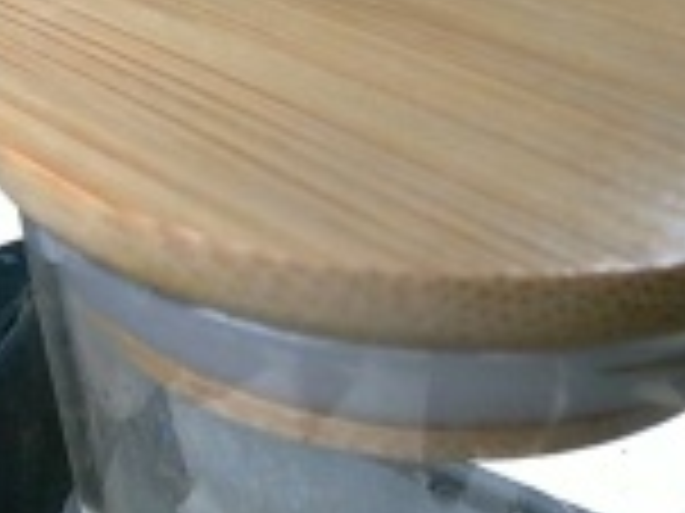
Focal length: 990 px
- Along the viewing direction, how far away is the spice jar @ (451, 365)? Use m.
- 0.045 metres
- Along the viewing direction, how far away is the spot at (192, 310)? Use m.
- 0.047 metres
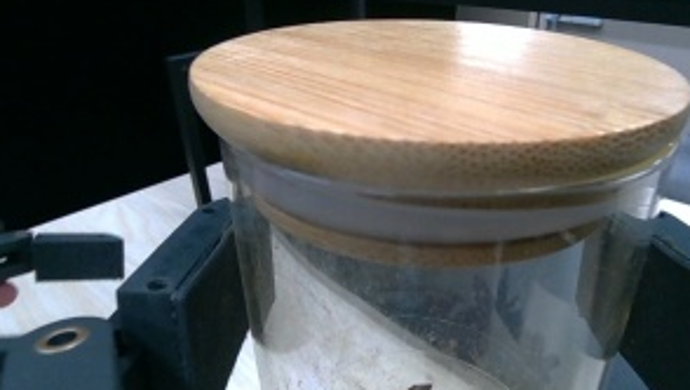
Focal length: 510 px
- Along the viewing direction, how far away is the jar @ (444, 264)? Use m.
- 0.049 metres
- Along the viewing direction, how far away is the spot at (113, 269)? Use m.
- 0.268 metres
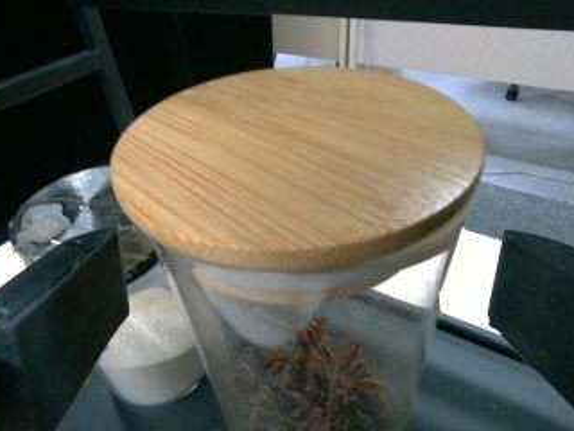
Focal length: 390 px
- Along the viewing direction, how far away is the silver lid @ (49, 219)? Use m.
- 0.134 metres
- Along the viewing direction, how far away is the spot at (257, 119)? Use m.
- 0.078 metres
